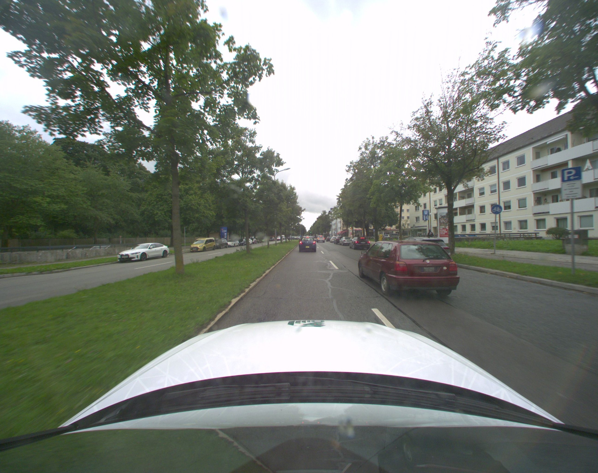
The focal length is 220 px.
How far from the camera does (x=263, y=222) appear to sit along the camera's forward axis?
23052 millimetres

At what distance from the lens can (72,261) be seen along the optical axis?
1738 centimetres

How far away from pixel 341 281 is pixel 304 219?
35.2 metres

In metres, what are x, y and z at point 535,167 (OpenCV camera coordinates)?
(29.99, -8.66, 28.84)

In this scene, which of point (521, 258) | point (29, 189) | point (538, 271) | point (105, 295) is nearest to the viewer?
point (105, 295)

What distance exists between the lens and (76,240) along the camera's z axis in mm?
33472

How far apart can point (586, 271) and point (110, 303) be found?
44.2 ft

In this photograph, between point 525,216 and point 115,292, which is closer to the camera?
point 115,292

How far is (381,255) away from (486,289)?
311cm

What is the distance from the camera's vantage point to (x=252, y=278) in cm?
721

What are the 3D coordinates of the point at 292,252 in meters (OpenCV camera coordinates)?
(-1.00, 1.58, 21.32)

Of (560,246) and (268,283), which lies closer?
(268,283)

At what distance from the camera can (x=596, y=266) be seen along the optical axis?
27.1 feet

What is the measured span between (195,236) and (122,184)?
44492 mm

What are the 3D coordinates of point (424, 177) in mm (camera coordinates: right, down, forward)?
(7547, -3524, 13888)

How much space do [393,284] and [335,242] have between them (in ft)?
129

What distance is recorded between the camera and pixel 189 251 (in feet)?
97.3

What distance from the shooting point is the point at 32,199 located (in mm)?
21585

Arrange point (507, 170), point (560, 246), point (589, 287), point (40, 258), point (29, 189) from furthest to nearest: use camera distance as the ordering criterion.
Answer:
point (507, 170)
point (29, 189)
point (40, 258)
point (560, 246)
point (589, 287)

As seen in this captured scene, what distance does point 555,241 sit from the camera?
15592mm

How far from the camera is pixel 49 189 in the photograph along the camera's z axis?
74.6ft

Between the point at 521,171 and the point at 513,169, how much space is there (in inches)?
53.7

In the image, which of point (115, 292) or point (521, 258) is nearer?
point (115, 292)
